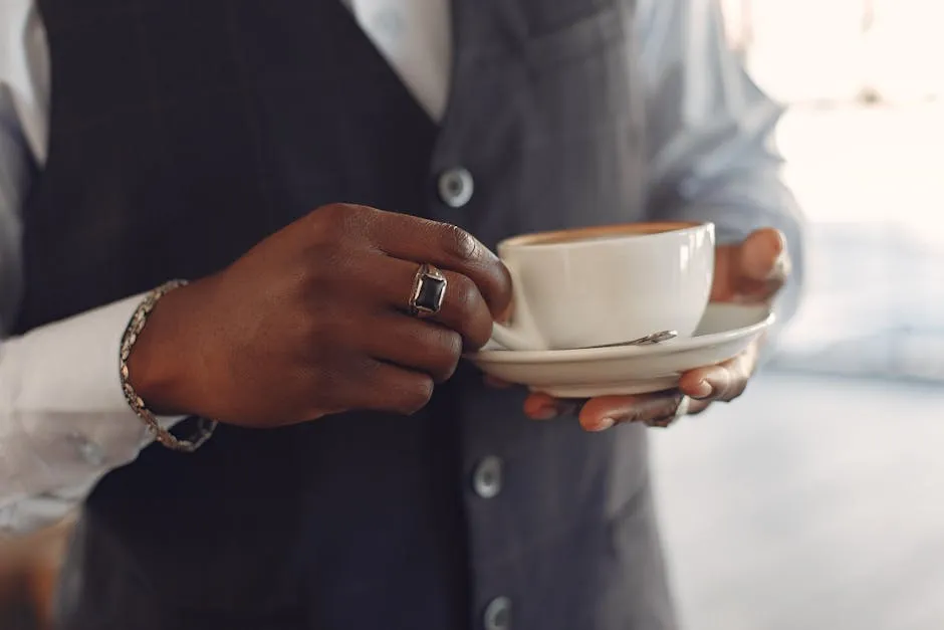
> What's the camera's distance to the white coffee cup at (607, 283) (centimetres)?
The camera is 67 centimetres from the white coffee cup at (607, 283).
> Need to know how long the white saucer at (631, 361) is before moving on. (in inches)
My estimate is 5 inches.
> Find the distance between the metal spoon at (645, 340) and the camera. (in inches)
I'd say 26 inches.
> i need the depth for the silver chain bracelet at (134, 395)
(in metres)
I'd estimate 0.67 metres.
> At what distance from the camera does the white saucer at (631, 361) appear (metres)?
The white saucer at (631, 361) sits about 0.62 metres away.
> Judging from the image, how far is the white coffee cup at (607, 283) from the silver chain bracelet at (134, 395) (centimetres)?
The distance is about 24 centimetres.
